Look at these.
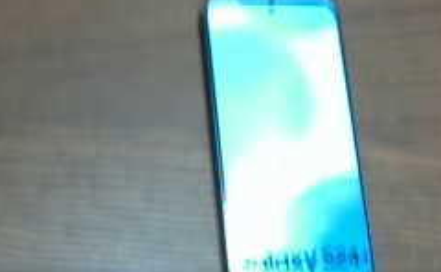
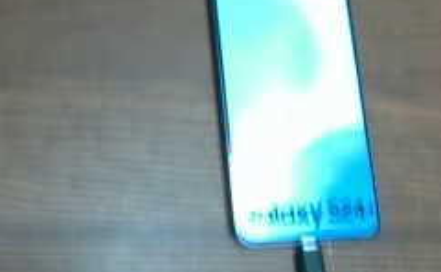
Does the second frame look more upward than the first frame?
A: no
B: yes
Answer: A
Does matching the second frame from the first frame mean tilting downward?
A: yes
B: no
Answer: A
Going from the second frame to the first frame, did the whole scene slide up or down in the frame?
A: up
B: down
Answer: B
